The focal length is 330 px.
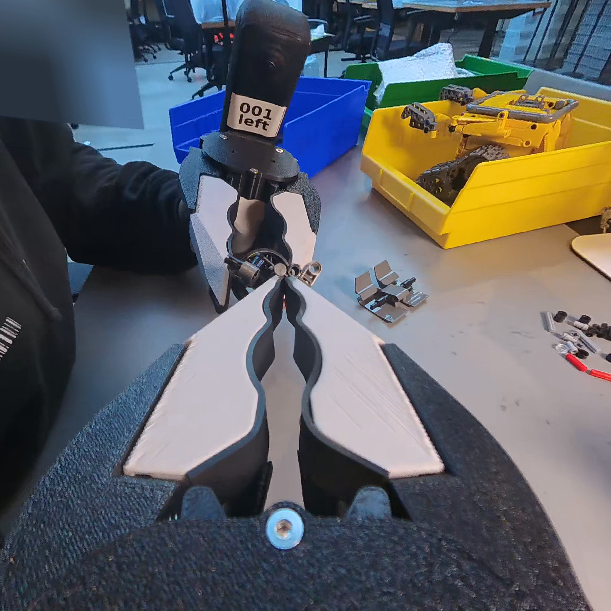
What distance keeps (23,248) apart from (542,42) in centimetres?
627.7

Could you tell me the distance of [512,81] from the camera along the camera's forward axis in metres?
0.636

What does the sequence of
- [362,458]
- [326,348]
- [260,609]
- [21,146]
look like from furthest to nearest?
[21,146] → [326,348] → [362,458] → [260,609]

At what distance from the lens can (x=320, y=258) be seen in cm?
39.0

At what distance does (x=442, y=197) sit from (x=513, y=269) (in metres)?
0.141

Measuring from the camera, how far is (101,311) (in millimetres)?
325

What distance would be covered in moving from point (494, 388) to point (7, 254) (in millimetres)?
357

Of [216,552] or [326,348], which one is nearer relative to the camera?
[216,552]

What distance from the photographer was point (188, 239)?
0.351 m

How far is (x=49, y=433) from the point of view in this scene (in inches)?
9.11

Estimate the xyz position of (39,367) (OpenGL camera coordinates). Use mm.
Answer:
(-190, -44, -227)

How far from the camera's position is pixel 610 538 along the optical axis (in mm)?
190

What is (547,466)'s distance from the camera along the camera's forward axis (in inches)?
8.60

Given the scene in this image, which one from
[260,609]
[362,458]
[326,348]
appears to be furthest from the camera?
[326,348]

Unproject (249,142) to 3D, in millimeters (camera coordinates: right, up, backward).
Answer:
(-44, 123, -256)

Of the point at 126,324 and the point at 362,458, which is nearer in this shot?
the point at 362,458

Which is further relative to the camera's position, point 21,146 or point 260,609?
point 21,146

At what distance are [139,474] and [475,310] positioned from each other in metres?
0.326

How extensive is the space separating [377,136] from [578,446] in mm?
425

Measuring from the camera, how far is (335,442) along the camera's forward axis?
0.225 ft

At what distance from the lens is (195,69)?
4.514 metres

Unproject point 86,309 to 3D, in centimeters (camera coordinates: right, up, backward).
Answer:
(-22.4, -0.5, -32.8)
